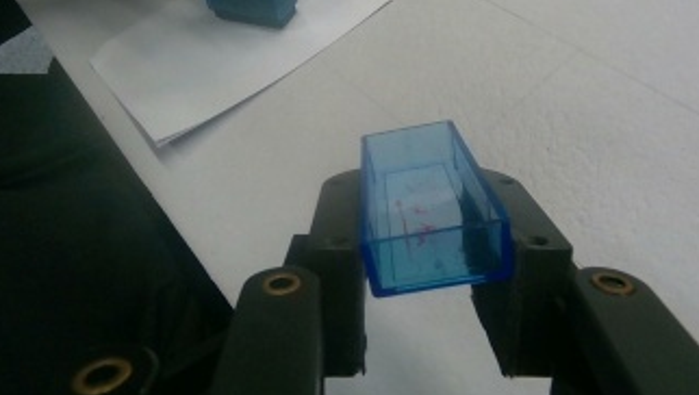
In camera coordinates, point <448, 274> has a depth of 78 mm.
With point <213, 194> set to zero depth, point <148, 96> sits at 37 mm.
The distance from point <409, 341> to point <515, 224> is 106 mm.
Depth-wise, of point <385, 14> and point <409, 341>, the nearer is point <409, 341>.
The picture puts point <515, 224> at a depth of 79 mm.
